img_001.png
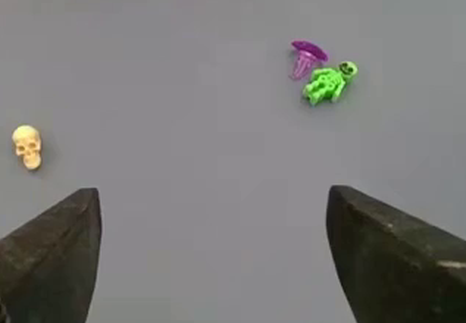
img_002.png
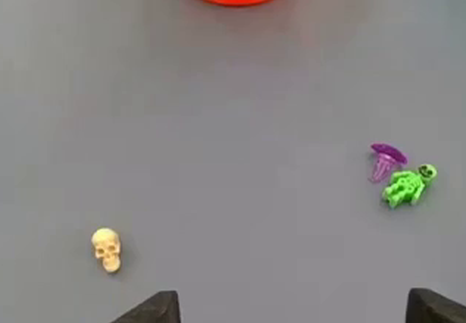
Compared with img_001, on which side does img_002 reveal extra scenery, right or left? left
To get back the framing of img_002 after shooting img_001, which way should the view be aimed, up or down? up
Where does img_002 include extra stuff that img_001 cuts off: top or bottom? top
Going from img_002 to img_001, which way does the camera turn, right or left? right
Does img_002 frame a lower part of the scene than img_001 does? no
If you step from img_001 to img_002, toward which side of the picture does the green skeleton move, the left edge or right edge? right edge
